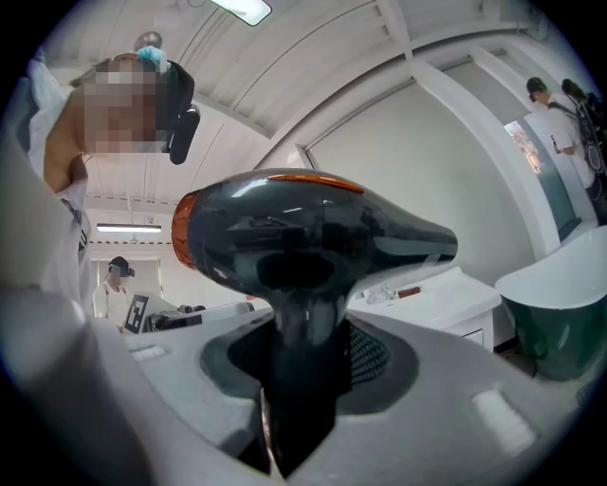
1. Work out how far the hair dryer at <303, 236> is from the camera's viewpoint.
Estimated at 6.5 centimeters.
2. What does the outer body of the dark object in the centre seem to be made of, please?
Glossy plastic
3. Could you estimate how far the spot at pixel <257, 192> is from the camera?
About 6.6 centimeters.
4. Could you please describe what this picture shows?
A fisheye view of a dark grey hair dryer with orange trim held upright between grey gripper parts, in a white room with several people and a dark green and white tub on the right.
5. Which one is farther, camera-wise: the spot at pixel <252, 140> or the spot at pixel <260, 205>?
That would be the spot at pixel <252, 140>.
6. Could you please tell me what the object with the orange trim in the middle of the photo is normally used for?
Drying hair
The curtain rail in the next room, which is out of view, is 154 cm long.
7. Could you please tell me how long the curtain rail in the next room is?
154 cm
